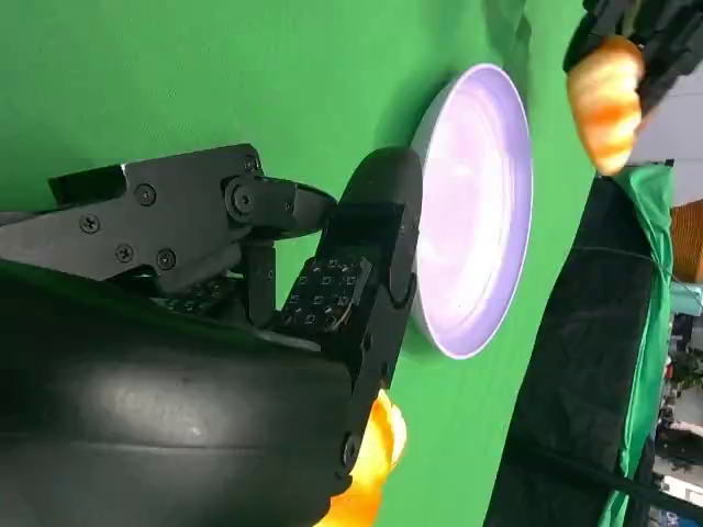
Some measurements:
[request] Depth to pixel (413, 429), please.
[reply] The image puts pixel (413, 429) at a depth of 31.8 cm.
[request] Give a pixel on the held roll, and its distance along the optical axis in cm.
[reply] (604, 99), 27.7 cm
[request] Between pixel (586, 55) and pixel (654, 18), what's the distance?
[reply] Taking depth into account, pixel (586, 55) and pixel (654, 18) are 4.1 cm apart.
